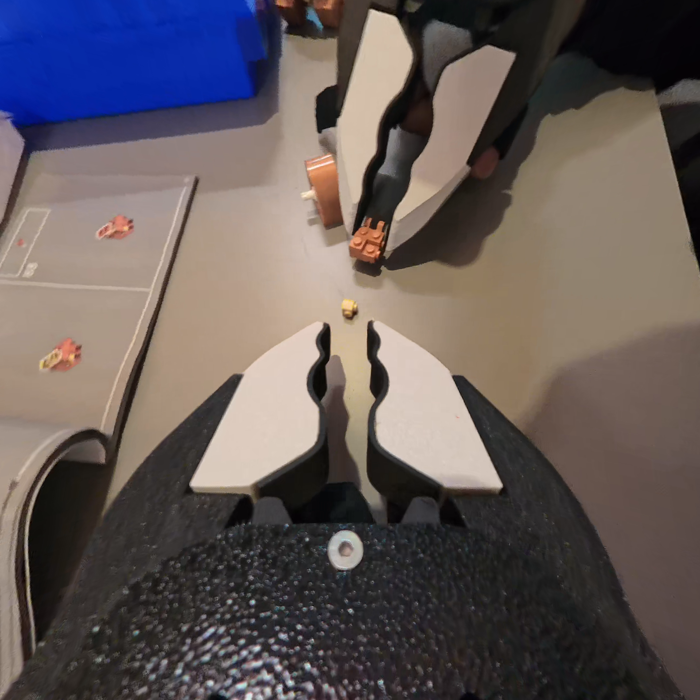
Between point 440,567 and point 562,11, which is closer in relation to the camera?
point 440,567

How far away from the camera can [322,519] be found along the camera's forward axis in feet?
0.474

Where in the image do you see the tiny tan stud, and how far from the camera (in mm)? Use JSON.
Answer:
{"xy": [349, 307], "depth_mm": 169}

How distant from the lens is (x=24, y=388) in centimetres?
17.1

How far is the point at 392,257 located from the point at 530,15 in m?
0.110

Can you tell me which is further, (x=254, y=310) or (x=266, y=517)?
(x=254, y=310)

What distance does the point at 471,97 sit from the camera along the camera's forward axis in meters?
0.129

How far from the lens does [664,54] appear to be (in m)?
0.206

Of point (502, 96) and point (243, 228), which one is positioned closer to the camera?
point (502, 96)

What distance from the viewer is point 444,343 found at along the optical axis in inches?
6.59

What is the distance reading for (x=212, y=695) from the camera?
36 millimetres

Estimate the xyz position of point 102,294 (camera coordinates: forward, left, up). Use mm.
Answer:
(189, 159, 36)

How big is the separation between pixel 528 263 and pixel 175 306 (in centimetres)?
22.1

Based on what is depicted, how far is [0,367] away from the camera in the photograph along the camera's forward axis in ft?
0.577

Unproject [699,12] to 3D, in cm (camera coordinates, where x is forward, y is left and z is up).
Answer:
(18.4, -21.9, 21.1)

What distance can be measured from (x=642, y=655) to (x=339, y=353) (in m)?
0.143

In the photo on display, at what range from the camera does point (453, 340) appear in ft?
0.550

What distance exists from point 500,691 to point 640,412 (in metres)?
0.172
